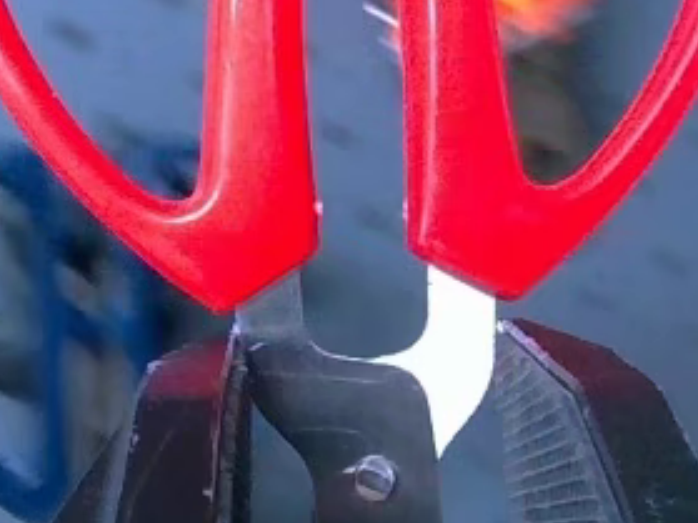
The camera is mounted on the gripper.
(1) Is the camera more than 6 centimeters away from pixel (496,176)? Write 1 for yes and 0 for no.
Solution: 1
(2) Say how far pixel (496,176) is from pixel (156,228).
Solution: 3.3 centimeters
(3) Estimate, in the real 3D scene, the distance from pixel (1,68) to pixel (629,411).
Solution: 6.6 centimeters
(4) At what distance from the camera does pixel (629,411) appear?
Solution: 7.9 centimeters
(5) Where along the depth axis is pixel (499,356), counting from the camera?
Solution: 9.9 centimeters
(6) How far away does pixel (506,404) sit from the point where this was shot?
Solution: 9.9 centimeters
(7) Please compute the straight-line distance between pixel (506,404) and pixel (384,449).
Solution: 1.4 centimeters
